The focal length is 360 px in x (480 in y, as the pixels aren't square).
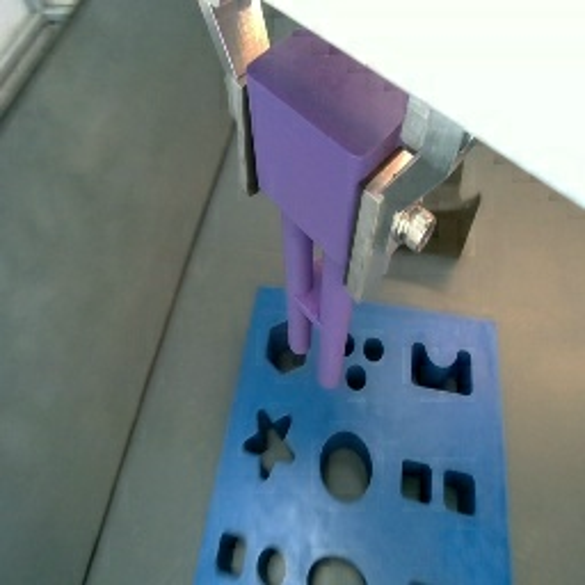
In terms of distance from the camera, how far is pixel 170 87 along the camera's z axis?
47.8 cm

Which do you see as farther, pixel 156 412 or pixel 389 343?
pixel 156 412

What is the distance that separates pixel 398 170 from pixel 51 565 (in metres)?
0.38

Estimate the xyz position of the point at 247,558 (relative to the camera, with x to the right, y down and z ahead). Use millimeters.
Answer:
(-29, 154, 277)

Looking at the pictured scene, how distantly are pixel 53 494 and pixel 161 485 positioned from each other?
0.09m

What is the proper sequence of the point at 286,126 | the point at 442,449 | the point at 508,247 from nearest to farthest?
1. the point at 286,126
2. the point at 442,449
3. the point at 508,247

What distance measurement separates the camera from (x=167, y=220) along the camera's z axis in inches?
17.55

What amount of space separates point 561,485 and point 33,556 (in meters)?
0.46

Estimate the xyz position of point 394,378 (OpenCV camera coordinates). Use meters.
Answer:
(0.096, 0.055, 0.317)

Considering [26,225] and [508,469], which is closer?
[508,469]

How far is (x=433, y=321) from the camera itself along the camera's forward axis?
0.33m

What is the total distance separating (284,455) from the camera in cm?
34.4

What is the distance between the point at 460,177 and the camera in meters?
0.44

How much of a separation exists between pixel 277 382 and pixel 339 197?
8.73 inches

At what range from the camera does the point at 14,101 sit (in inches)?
14.31

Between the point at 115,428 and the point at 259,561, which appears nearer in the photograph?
the point at 259,561

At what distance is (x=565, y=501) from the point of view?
30.6 cm

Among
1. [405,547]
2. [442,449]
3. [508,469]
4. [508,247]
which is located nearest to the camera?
[405,547]

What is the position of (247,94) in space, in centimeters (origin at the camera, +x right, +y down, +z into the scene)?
(-1.4, -5.6, 13.2)

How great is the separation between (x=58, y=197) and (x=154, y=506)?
256 mm

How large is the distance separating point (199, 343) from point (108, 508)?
0.15 metres

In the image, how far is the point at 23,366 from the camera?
325 mm

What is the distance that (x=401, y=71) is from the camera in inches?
3.16
